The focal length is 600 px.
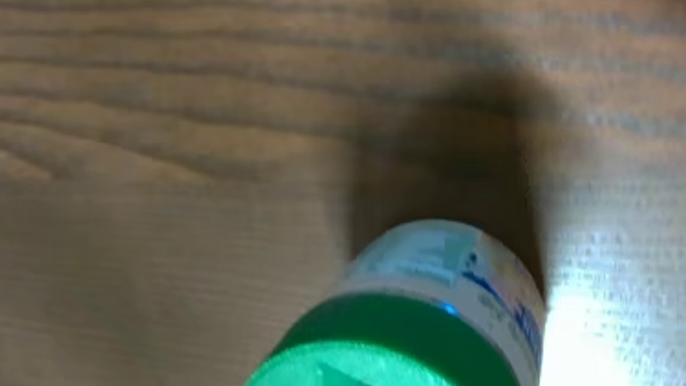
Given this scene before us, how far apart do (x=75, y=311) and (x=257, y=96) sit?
13.7 cm

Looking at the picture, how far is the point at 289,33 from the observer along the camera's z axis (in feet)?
0.64

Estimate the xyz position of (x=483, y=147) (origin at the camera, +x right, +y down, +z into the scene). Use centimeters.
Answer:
(4.3, -1.4, 18.1)

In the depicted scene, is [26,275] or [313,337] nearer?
[313,337]

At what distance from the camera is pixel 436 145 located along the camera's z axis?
0.610ft

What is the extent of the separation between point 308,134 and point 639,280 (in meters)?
0.12

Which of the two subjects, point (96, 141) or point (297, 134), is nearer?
point (297, 134)

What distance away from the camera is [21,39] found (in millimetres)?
236

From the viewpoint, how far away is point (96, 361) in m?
0.27

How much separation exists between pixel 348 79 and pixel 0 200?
0.557ft

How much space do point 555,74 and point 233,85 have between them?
0.10 metres

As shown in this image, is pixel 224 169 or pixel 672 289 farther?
pixel 224 169

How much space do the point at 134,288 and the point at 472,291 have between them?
160 millimetres

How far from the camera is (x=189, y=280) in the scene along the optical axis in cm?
23.7

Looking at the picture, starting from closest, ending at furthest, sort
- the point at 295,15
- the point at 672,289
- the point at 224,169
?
the point at 672,289, the point at 295,15, the point at 224,169

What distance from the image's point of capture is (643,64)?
159mm

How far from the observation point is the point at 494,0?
170 mm

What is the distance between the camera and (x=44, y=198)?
254 mm

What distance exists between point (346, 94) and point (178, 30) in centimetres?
6.4

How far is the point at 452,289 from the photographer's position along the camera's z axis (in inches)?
5.47

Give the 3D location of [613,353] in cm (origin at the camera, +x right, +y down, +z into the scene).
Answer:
(8.7, 5.1, 18.1)

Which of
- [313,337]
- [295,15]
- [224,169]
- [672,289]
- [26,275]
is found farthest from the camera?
[26,275]

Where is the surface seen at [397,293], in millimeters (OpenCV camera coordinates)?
(13, 23, 134)
